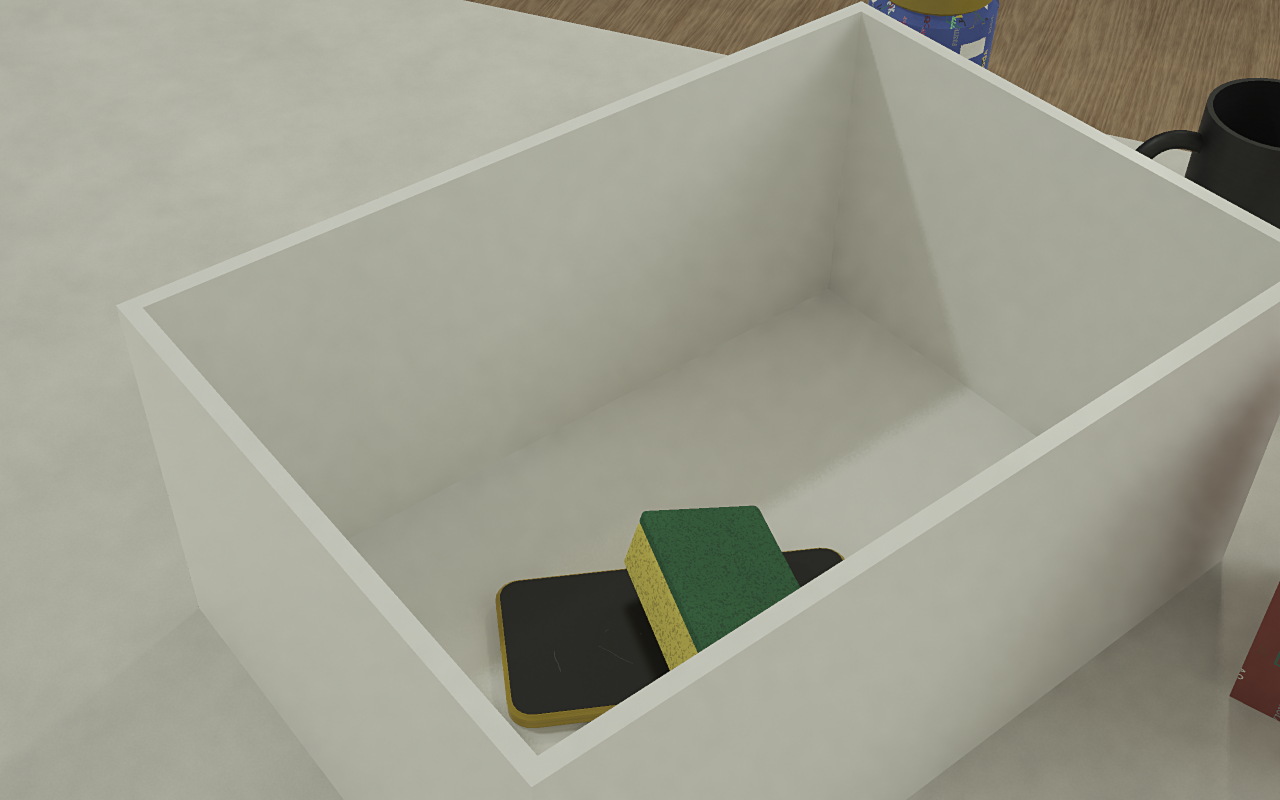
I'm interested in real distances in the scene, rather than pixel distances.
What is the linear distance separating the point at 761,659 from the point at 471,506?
28.6cm

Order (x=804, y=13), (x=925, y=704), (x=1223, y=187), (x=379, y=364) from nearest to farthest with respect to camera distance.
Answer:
1. (x=925, y=704)
2. (x=379, y=364)
3. (x=1223, y=187)
4. (x=804, y=13)

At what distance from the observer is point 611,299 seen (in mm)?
733

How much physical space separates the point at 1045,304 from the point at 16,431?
50.0 centimetres

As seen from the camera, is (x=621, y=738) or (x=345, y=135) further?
(x=345, y=135)

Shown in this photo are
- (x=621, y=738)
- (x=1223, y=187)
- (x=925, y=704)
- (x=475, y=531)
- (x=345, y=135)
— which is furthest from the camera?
(x=345, y=135)

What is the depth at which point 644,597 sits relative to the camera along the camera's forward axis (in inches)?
25.47

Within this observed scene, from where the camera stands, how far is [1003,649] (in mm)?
589

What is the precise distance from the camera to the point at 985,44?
83.9cm

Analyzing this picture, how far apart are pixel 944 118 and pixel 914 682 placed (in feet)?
0.954

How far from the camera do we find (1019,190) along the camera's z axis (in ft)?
2.301

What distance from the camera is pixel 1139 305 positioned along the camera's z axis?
2.208 ft

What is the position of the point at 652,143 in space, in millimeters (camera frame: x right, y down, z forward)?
(6, -115, 691)

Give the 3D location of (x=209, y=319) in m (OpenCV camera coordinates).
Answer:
(-0.163, -0.030, 0.586)

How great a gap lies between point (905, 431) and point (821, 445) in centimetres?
4.4

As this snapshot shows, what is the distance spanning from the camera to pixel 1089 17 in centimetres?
254.5

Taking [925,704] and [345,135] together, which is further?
[345,135]

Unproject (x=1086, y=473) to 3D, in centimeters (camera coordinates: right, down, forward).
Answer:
(15.7, 2.6, 54.5)

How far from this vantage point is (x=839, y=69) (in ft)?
2.454

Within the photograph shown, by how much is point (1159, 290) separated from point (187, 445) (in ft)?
1.324

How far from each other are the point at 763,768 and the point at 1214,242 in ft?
0.960

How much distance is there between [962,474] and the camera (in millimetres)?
742

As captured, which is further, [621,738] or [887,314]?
[887,314]
